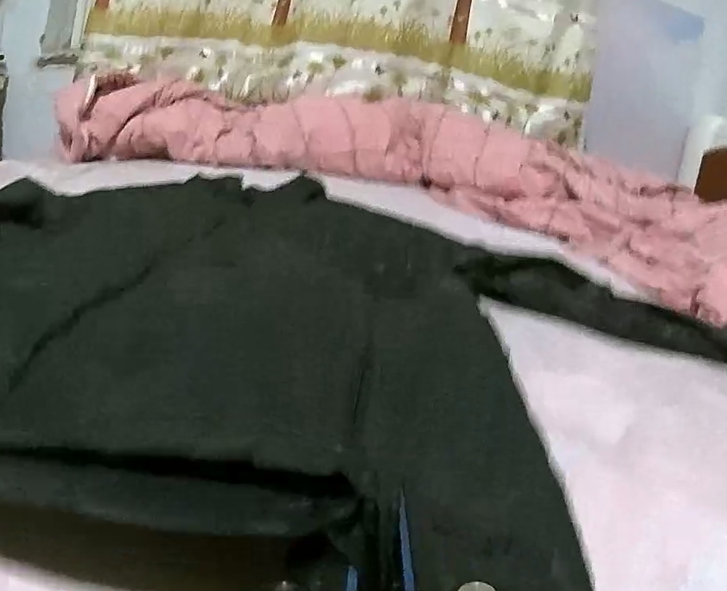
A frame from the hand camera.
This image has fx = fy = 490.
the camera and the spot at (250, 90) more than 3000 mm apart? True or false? False.
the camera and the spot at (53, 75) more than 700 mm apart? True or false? True.
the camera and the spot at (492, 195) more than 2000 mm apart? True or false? False.
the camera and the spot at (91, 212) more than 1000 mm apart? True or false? False.
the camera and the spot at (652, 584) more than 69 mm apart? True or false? True.
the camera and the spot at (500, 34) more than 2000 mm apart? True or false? False.
